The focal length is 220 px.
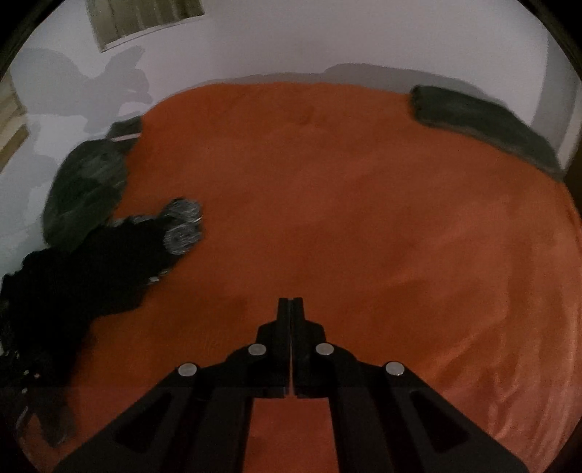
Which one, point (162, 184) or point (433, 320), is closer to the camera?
point (433, 320)

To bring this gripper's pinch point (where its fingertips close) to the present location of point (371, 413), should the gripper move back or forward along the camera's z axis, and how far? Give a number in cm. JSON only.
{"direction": "back", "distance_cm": 8.2}

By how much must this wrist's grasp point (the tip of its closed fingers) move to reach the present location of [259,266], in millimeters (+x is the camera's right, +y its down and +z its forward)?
(-41, -8, 165)

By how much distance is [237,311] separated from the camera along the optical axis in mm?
264

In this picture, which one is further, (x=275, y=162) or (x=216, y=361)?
(x=275, y=162)

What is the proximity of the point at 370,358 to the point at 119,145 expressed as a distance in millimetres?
805

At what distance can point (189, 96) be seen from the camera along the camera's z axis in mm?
650

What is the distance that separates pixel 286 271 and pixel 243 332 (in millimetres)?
94

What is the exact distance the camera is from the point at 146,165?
1.694 ft

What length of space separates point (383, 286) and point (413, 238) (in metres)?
0.088

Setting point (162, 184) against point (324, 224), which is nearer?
point (324, 224)

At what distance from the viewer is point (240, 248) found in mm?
314

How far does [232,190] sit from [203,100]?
0.535m

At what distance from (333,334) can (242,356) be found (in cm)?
18.1

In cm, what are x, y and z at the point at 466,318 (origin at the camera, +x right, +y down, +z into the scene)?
(22.8, 9.5, 21.1)

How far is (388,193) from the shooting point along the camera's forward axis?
0.329 metres

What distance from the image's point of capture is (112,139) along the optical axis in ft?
1.554

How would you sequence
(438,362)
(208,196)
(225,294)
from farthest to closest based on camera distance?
(208,196)
(225,294)
(438,362)

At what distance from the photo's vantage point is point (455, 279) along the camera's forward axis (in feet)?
0.784

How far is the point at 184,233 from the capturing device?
32.0cm

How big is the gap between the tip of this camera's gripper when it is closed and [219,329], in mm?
167

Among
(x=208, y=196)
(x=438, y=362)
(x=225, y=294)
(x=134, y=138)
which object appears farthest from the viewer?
(x=134, y=138)

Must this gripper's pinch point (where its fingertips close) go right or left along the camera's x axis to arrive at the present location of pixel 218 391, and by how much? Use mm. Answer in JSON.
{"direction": "left", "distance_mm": 24}

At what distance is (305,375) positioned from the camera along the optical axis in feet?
0.240

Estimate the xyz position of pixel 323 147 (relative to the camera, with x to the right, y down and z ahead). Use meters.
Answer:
(0.067, -0.192, 0.411)

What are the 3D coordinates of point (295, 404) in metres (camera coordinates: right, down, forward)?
(0.007, 0.172, 0.198)

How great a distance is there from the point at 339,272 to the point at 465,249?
0.661ft
